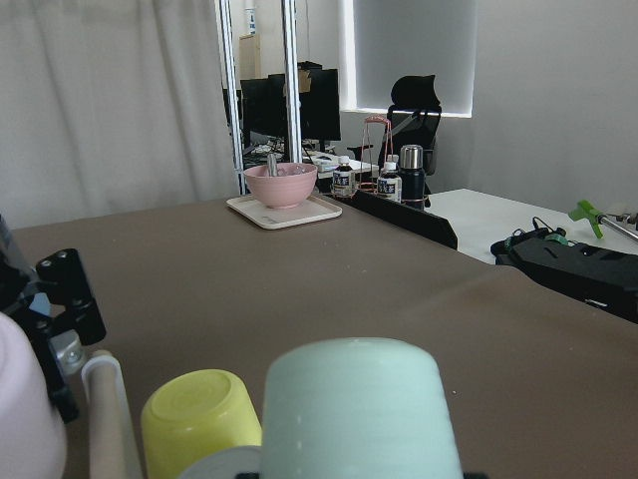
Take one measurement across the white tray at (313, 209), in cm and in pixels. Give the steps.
Actual size ≈ 26.6 cm
Edge pixels: (238, 211), (341, 213)
Size in pixels = √((341 - 238)² + (213 - 211)²) = 103 px
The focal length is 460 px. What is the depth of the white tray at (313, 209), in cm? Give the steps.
Depth = focal length × actual size / size in pixels = 460 × 26.6 / 103 = 118.8 cm
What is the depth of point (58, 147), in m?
1.629
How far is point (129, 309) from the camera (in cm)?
70.9
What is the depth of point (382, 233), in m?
1.005
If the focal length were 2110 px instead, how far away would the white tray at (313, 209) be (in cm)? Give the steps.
Depth = focal length × actual size / size in pixels = 2110 × 26.6 / 103 = 544.9 cm
